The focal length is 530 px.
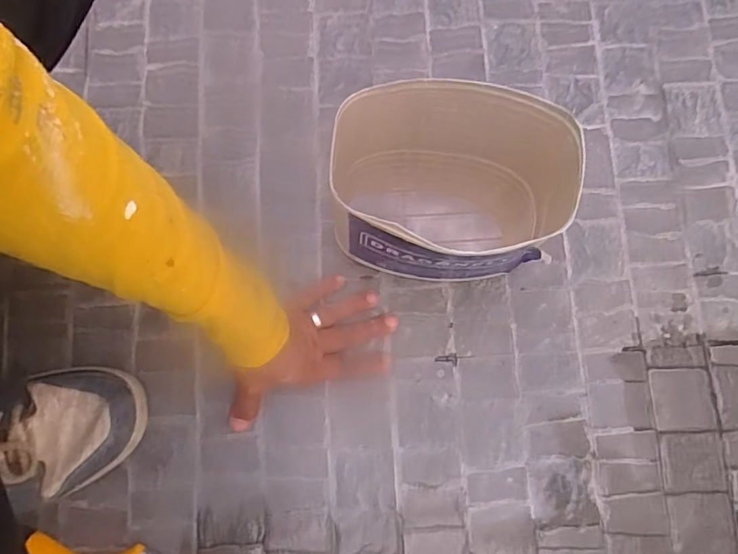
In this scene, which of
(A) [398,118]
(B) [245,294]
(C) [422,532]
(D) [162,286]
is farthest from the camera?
(C) [422,532]

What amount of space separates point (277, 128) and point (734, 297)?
0.501 m

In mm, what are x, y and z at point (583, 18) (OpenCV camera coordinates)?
(246, -295, 603)

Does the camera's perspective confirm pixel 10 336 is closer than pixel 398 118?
No

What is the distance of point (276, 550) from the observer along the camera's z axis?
0.475 m

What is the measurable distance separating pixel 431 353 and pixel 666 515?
262mm

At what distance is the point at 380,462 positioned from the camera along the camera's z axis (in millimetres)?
491

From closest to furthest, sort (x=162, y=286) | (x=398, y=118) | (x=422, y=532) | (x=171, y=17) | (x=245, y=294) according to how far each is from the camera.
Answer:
(x=162, y=286) → (x=245, y=294) → (x=398, y=118) → (x=422, y=532) → (x=171, y=17)

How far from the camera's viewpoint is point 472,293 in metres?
0.524

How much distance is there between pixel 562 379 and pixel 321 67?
40.9 cm

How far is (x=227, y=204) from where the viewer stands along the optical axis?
1.768 ft

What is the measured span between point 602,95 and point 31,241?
560 mm

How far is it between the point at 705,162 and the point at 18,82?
0.617m

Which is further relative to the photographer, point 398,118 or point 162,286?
point 398,118

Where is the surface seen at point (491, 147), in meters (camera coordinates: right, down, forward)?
(0.107, -0.114, 0.463)

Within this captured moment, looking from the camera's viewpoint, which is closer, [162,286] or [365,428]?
[162,286]

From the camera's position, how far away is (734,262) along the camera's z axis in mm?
543

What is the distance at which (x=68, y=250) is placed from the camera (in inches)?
11.11

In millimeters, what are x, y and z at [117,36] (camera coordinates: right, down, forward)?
(-278, -266, 582)

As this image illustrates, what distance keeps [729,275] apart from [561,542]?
31.5 cm

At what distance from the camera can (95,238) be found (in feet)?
0.933

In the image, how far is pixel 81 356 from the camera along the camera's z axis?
516mm

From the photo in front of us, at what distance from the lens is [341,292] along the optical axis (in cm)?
51.2
